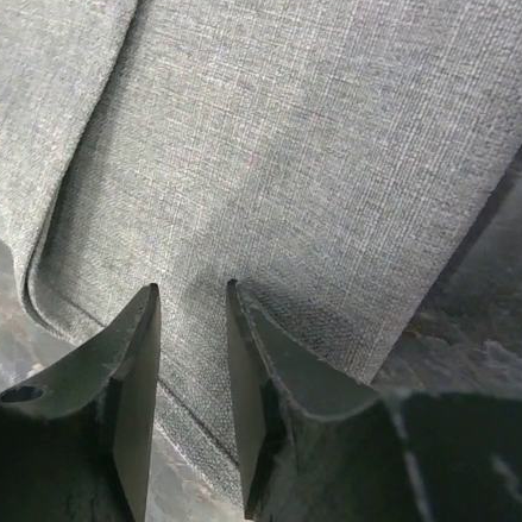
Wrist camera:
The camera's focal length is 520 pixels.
Question: Am I, at my fingertips, closer than 40 mm to the cloth @ <333, 81>?
Answer: no

